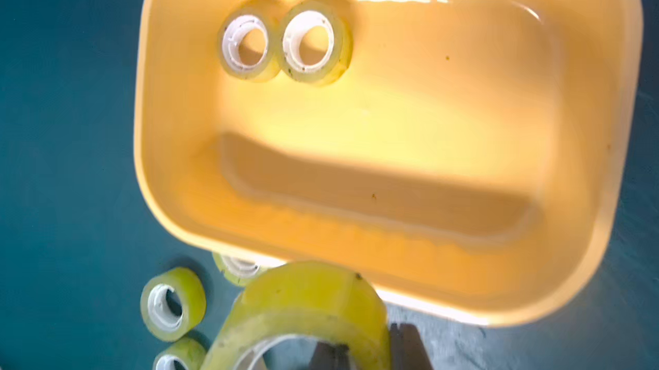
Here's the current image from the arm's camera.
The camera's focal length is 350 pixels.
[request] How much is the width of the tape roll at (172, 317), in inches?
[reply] It measures about 2.1 inches.
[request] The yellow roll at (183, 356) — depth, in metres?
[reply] It's about 0.268 metres away.
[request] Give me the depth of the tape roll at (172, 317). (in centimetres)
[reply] 27.5 centimetres, roughly.
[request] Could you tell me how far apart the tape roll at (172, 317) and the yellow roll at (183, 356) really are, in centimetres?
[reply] Looks like 2.8 centimetres.
